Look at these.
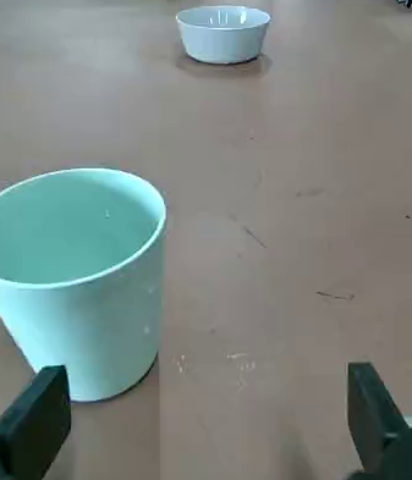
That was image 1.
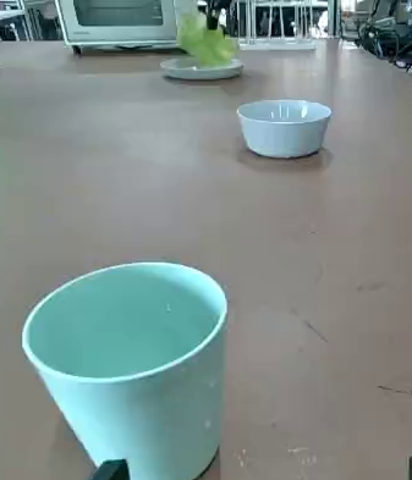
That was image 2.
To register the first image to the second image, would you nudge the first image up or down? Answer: Down.
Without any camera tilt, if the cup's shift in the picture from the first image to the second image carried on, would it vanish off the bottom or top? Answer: Bottom.
